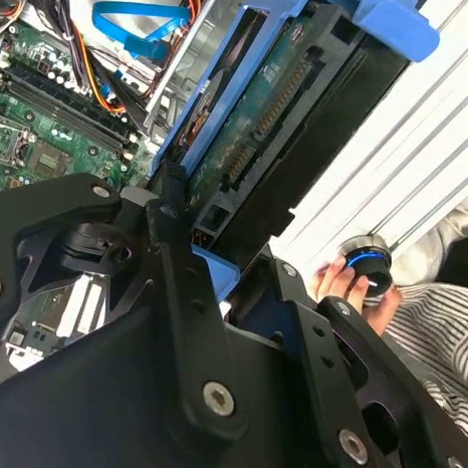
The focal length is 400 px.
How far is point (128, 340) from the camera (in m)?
0.075
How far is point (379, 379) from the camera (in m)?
0.098
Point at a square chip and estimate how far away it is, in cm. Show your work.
Location: (48, 161)
Opposite edges: (32, 153), (65, 170)
Apparent span = sqrt((65 - 32)**2 + (170 - 153)**2) = 37 px
Real span ~ 4.0 cm
Distance = focal length * real span / apparent span = 400 * 4.0 / 37 = 43.2 cm
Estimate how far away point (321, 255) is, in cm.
53.2
